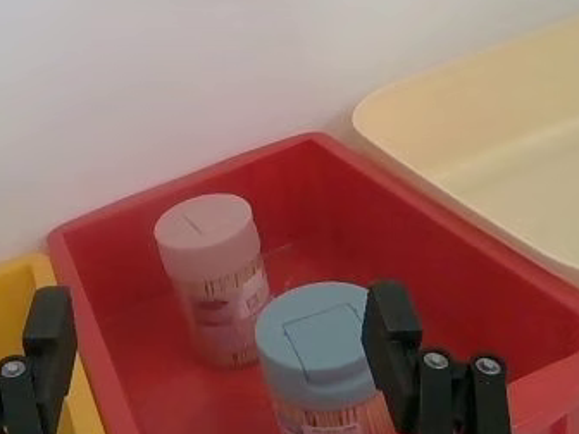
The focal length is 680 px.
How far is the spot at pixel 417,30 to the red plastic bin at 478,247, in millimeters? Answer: approx 222 millimeters
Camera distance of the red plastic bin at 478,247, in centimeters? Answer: Around 30.4 centimeters.
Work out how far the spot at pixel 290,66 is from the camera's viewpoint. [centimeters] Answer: 43.6 centimeters.
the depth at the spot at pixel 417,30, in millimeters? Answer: Looks like 476 millimeters.
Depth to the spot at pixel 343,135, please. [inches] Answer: Somewhere near 18.8 inches.
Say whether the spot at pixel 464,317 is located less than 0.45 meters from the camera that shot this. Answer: Yes.
